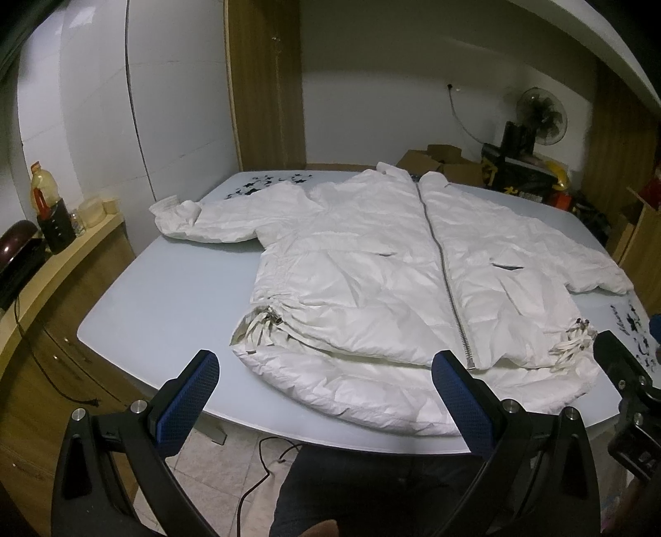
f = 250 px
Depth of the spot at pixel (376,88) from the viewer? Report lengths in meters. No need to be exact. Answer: 1.56 meters
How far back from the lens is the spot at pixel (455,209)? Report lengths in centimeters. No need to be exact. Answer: 51 centimeters
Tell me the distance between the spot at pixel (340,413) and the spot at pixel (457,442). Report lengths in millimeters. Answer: 149 millimeters
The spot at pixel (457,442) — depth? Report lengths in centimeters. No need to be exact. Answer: 22 centimeters
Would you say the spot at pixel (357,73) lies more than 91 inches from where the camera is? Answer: nope
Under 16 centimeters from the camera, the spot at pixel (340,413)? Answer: nope
